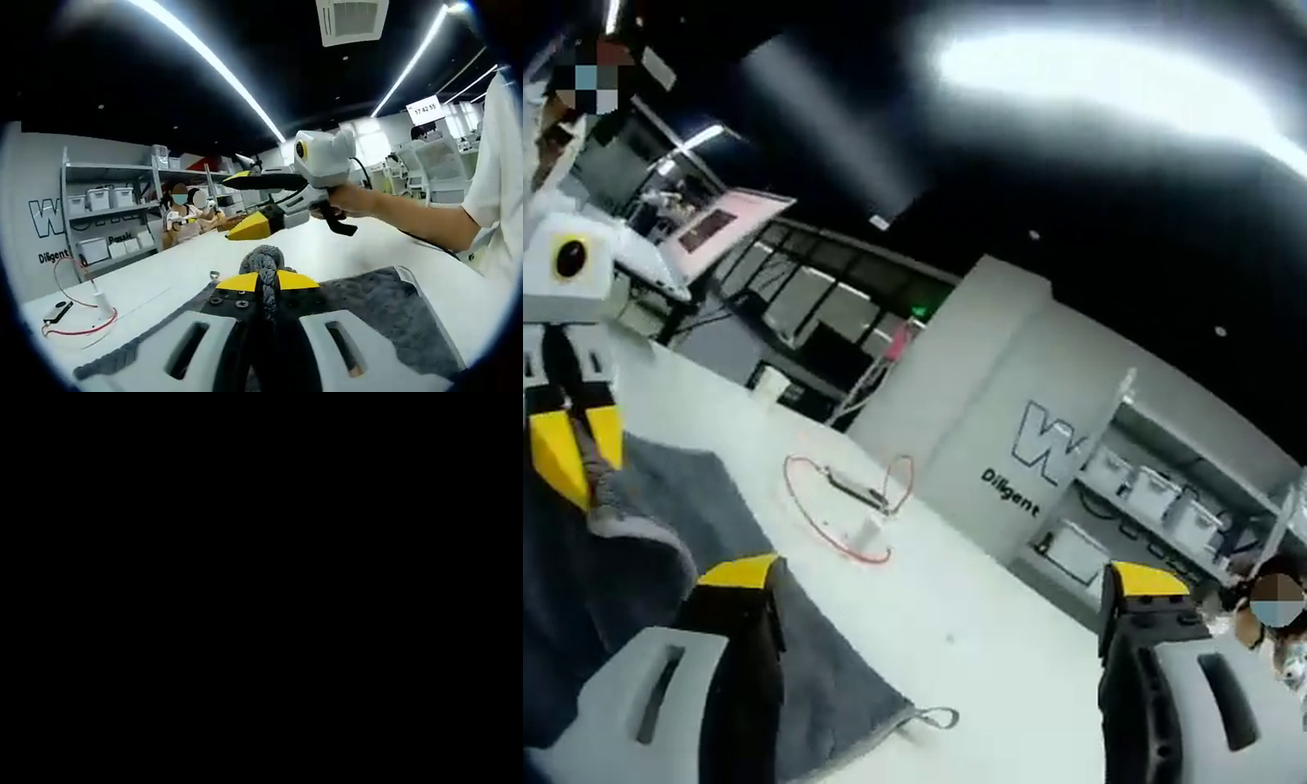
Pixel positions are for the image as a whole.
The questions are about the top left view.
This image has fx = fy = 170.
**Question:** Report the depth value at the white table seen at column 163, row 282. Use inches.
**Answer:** 14.8 in

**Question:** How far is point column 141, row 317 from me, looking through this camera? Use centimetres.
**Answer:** 18.8 cm

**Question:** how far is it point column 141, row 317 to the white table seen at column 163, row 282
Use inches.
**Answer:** 7.8 in

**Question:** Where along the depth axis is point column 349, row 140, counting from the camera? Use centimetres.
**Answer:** 18.7 cm

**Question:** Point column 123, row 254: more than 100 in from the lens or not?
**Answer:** nope

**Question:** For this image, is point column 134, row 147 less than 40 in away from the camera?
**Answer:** nope

